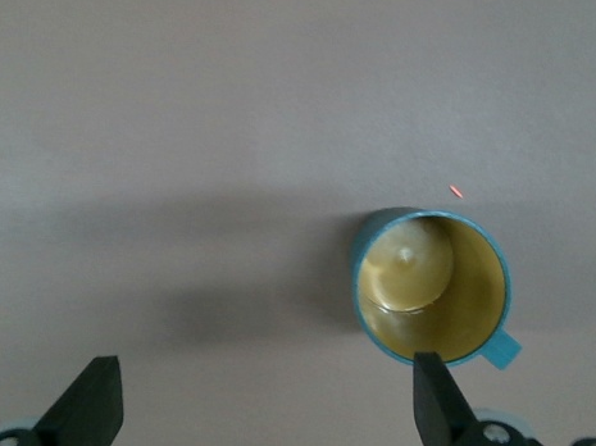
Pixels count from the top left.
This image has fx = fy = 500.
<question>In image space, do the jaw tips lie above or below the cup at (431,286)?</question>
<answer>below</answer>
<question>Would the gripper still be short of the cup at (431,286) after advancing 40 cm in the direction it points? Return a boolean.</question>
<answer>false</answer>
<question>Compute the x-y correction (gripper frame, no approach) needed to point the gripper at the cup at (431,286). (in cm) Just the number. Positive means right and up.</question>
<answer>+10.6, -3.6</answer>
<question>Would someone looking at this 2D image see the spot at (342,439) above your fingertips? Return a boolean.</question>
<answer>false</answer>
